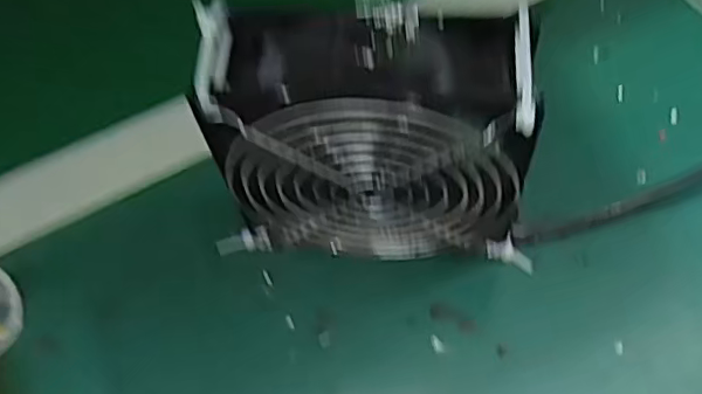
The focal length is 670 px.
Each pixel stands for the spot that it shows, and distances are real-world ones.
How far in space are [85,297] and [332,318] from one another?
0.398ft

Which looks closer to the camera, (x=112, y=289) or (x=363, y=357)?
(x=363, y=357)

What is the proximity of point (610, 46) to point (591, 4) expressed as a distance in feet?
0.11

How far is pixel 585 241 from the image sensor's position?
31.8 centimetres

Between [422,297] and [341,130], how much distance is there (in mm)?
98

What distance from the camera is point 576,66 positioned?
36.7 cm

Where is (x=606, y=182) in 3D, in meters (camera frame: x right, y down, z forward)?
(0.128, -0.007, 0.332)

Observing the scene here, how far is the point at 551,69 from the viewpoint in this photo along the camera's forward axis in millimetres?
367

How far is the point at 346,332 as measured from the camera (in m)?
0.30

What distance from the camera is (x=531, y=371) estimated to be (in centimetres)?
28.6

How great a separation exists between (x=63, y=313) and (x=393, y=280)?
0.516 feet

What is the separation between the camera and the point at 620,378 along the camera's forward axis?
28.3 centimetres

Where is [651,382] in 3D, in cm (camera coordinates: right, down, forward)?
(12.8, 7.9, 28.2)

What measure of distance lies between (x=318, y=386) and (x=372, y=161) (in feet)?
0.34

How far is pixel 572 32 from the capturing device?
37.9 centimetres

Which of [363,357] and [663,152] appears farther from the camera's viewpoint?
[663,152]

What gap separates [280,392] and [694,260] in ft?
0.66

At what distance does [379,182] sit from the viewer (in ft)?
0.87

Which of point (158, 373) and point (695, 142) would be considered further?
point (695, 142)

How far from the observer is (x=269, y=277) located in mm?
319

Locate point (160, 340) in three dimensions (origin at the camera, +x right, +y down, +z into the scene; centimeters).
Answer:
(-8.8, 6.6, 31.0)
